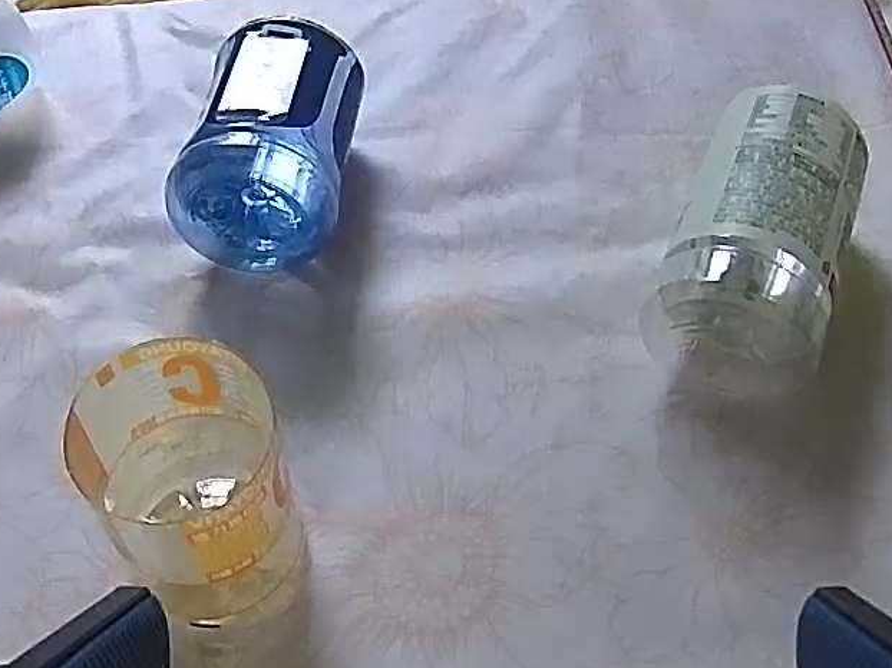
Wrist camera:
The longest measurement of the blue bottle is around 9.9 cm.
